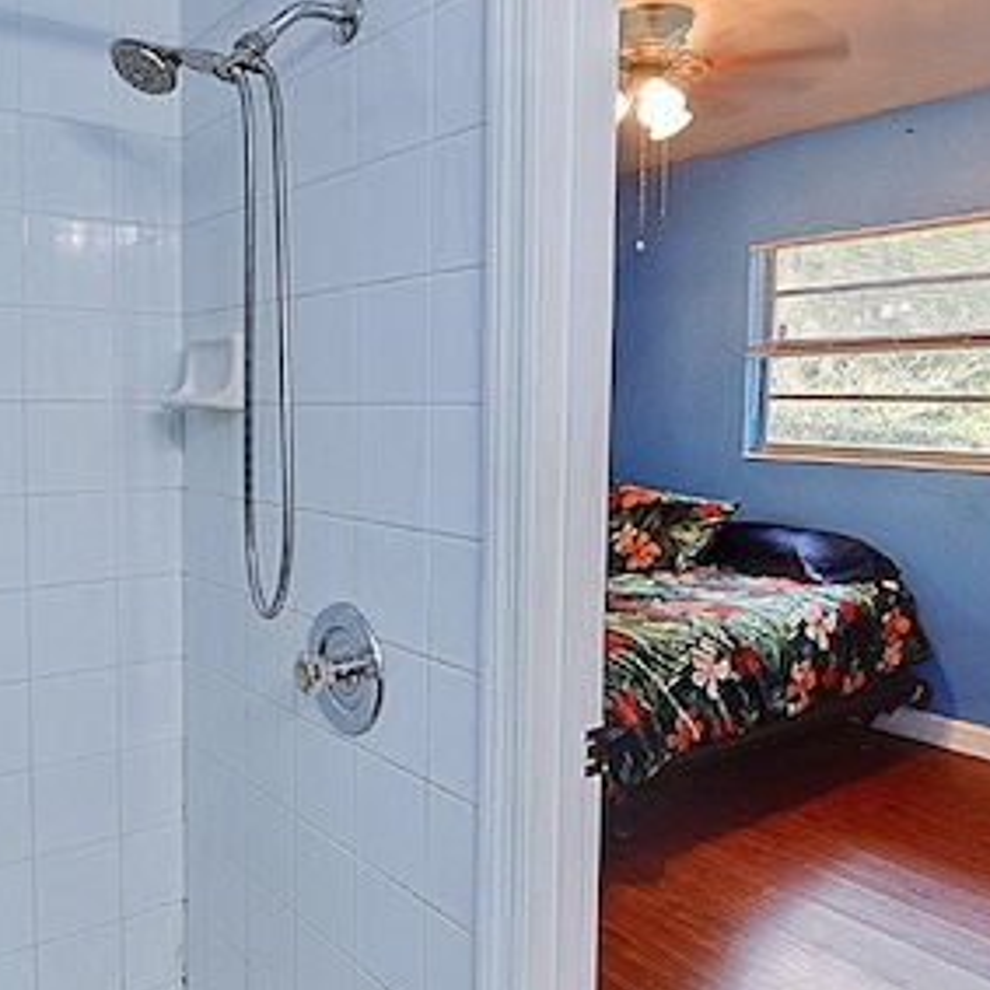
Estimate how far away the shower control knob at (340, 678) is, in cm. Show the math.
Edges: (335, 602), (351, 738)
True size: about 19.1 cm
Size in pixels = sqrt((351 - 335)^2 + (738 - 602)^2) = 137 px
Focal length: about 970 px
Depth = focal length * true size / size in pixels = 970 * 19.1 / 137 = 135.2 cm
